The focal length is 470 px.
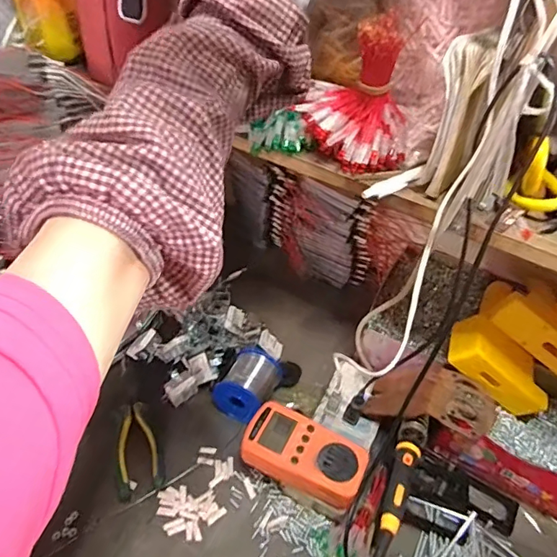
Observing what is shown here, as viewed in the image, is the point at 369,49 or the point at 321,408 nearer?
the point at 369,49

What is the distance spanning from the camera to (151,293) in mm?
296

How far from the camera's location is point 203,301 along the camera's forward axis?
67.8 cm

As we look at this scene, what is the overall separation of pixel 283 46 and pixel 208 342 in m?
0.430

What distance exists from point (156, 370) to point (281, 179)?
34.9 cm

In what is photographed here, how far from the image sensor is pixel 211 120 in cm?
26.6

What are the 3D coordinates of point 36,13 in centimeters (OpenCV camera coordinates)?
(-26.9, -29.5, 52.3)

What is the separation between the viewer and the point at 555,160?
46.8 cm

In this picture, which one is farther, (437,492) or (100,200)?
(437,492)

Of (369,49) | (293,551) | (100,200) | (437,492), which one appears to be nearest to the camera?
(100,200)

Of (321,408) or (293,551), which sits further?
(321,408)

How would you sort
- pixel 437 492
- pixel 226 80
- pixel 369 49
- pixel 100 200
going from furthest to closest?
pixel 437 492
pixel 369 49
pixel 226 80
pixel 100 200

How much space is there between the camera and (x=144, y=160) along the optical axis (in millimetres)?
231

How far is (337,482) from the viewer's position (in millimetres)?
472

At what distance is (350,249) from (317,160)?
0.925 feet

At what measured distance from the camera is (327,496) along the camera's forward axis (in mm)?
466

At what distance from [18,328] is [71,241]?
0.153 ft

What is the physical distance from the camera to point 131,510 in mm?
493

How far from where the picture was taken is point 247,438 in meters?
0.500

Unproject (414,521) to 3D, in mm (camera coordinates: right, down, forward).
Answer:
(146, 262, 507)

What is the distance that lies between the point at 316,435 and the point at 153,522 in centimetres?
19.0

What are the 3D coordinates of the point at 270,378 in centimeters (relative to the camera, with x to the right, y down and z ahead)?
(-1.1, 12.6, 59.4)

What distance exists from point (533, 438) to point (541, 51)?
0.453m
